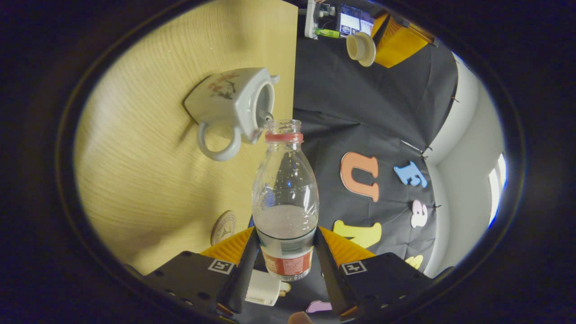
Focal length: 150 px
Find the distance between the point at (x=295, y=114) and the camera. The depth is 41.0 inches.
Looking at this photo, is the point at (x=366, y=138) or the point at (x=290, y=226) farther from where the picture was taken? The point at (x=366, y=138) lies farther out.
How far into the scene is the point at (x=309, y=201), counting from the camera? Roughly 4.2 inches from the viewpoint.
Guess how far the point at (x=369, y=232) is from the lens. Looks like 23.6 inches.
Identify whichever of the point at (x=373, y=112) and the point at (x=412, y=151) lies farther from the camera. Probably the point at (x=412, y=151).
How far is the point at (x=373, y=112) to the point at (x=295, y=114)? approx 25.2 inches
What is the Euclidean distance between the point at (x=309, y=201) and the point at (x=366, y=138)? Roughly 44.5 inches in a straight line.
